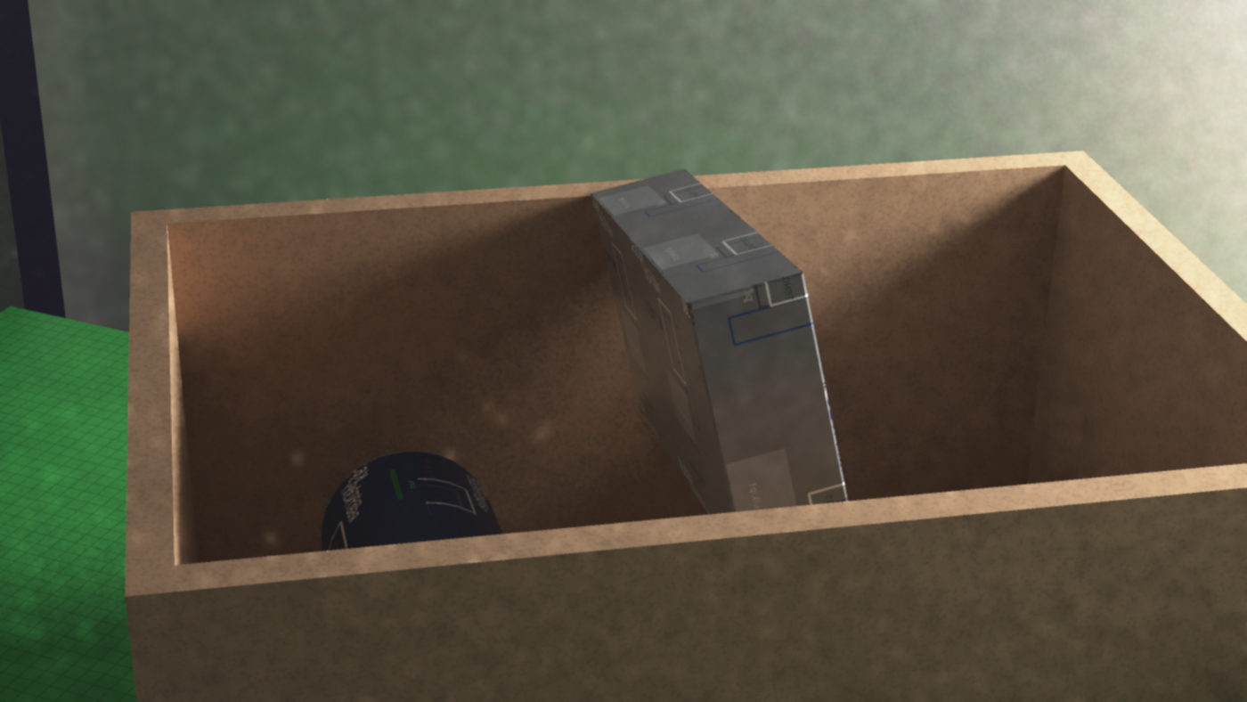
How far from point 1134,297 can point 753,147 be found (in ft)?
1.03

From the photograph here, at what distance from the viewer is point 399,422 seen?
82.7cm

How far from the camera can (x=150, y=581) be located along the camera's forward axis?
1.834ft

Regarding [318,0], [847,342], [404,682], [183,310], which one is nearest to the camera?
[404,682]

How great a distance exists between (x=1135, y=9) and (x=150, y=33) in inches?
21.57

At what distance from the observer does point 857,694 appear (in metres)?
0.62

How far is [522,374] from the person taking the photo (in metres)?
0.83

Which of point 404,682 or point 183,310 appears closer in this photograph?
point 404,682

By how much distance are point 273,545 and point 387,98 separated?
0.36 metres

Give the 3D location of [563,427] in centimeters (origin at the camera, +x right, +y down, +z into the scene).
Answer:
(-2.4, 3.1, 84.3)

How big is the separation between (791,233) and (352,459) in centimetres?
19.7

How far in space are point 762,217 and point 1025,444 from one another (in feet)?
0.55

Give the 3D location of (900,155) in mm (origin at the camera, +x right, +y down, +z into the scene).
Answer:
(137, -97, 1026)

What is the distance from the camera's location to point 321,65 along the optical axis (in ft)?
3.73

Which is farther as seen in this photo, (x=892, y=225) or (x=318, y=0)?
(x=318, y=0)

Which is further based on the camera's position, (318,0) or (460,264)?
(318,0)

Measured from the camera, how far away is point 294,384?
31.89 inches

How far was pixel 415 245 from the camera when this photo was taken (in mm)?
794

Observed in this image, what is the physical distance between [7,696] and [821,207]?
1.301 ft

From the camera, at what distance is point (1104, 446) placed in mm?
818

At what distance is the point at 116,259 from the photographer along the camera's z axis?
4.110 feet

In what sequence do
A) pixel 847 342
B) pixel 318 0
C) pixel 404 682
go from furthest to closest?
pixel 318 0 → pixel 847 342 → pixel 404 682

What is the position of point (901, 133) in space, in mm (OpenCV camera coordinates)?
(137, -107, 1021)
